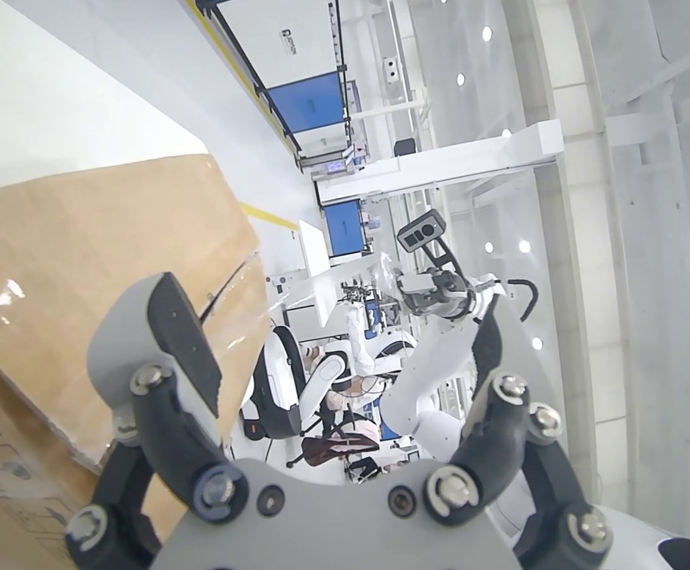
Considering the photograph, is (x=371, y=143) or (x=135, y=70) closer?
(x=135, y=70)

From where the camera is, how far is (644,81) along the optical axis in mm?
3266

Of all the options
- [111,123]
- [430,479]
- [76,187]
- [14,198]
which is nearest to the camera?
[430,479]

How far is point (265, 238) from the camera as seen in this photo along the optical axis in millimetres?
3100

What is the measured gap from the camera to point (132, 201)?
20.9 cm

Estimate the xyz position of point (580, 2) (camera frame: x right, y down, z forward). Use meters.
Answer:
(3.056, -3.656, 3.659)

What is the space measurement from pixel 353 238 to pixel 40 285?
21.538 feet

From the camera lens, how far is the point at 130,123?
45.0 cm

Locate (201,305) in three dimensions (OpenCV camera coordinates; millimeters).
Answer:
(-125, 18, 268)

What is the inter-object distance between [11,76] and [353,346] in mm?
1768

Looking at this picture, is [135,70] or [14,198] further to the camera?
[135,70]

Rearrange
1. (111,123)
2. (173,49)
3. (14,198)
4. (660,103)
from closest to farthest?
(14,198) → (111,123) → (173,49) → (660,103)

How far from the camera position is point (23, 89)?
0.287 m

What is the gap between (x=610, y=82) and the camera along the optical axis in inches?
145.21

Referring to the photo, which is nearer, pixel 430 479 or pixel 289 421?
pixel 430 479

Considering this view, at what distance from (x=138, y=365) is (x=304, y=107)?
4664 mm

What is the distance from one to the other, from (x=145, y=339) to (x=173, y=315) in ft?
0.047

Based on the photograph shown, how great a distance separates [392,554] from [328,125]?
5264 millimetres

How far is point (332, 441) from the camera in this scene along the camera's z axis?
2.645 metres

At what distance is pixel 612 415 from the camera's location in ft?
14.934

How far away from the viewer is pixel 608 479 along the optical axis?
4.661 m

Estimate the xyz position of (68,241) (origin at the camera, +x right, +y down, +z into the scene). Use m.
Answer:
(-0.145, -0.023, 0.154)

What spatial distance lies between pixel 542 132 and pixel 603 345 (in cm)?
314.5
